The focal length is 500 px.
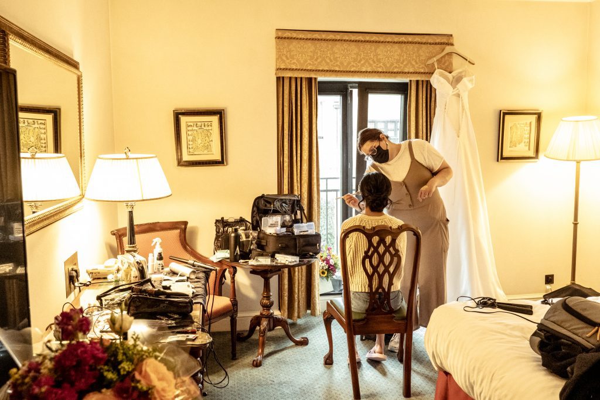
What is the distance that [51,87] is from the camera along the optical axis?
84.1 inches

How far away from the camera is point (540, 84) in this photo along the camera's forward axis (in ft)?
14.2

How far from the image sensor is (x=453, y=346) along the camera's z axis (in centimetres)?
222

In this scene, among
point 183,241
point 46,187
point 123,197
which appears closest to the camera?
point 46,187

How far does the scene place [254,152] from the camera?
13.0ft

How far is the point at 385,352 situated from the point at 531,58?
2.78m

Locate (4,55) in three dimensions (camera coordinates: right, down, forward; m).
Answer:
(-0.97, -0.48, 1.65)

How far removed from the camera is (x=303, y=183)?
405 centimetres

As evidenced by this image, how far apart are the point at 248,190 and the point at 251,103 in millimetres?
683

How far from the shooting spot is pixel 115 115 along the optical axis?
3762 millimetres

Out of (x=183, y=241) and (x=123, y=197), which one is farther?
(x=183, y=241)

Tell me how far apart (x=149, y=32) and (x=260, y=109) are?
39.0 inches

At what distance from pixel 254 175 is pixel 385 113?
1.31m

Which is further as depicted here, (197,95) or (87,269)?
(197,95)

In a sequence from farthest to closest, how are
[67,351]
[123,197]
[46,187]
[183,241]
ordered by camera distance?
[183,241]
[123,197]
[46,187]
[67,351]

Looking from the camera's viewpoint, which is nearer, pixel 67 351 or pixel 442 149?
pixel 67 351

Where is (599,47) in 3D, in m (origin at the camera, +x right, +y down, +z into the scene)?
(2.53, -1.28, 4.23)

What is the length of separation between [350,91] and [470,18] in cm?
115

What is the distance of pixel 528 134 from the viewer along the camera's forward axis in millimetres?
4352

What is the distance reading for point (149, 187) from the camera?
8.18 ft

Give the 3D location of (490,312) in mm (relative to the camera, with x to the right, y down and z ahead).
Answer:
(896, 528, 2355)

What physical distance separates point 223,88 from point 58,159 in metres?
1.94

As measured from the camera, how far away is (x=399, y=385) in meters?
3.01
